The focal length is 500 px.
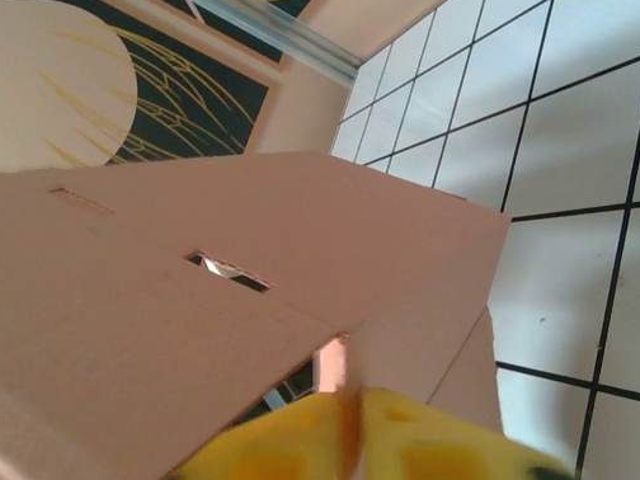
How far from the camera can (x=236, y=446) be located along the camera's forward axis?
0.233ft

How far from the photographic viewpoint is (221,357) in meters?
0.078

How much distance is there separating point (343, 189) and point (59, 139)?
2.072ft

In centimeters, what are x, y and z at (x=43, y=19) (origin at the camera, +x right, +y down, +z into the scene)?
(-37.3, -29.7, 68.2)

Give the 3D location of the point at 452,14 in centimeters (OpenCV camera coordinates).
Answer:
(14.9, -25.3, 55.2)

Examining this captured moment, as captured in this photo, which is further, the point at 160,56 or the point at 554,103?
the point at 160,56

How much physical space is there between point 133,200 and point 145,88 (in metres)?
0.669

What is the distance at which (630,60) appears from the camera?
0.302 m

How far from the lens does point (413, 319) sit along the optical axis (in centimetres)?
11.7

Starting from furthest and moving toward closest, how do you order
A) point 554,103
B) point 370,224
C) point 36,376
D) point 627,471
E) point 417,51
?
1. point 417,51
2. point 554,103
3. point 627,471
4. point 370,224
5. point 36,376

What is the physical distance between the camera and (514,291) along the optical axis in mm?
322

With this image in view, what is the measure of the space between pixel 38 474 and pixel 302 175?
5.63 inches

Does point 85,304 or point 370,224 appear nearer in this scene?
point 85,304

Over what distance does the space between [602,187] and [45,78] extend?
27.17 inches

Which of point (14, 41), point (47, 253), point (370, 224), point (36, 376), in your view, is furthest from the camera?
point (14, 41)

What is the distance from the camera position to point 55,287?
0.282 feet

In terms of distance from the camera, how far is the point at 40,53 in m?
0.680

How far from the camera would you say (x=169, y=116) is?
2.434ft

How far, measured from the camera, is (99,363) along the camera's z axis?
0.234ft

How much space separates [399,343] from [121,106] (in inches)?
27.86

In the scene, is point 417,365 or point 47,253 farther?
point 417,365

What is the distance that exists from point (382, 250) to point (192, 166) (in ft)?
0.243

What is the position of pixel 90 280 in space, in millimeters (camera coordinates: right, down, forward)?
(-40, 7, 90)
